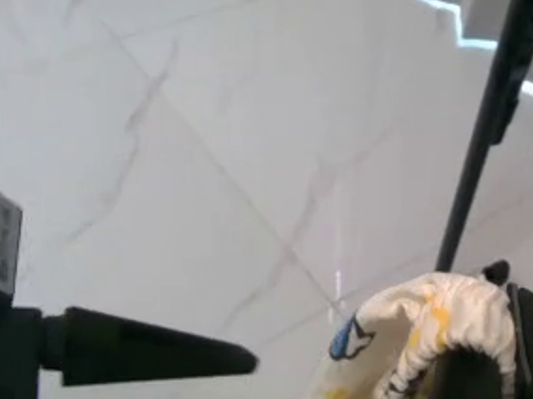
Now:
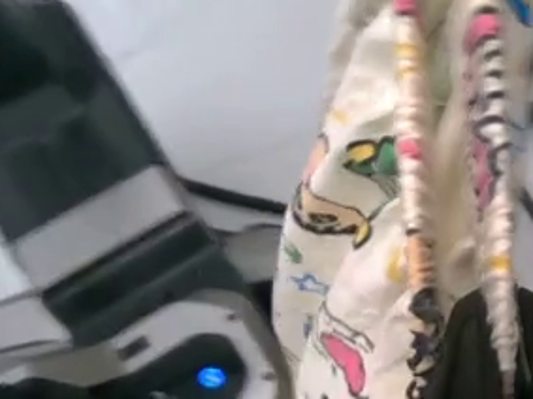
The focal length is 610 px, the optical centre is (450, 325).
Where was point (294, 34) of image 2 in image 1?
[168, 265]
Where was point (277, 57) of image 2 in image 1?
[150, 294]
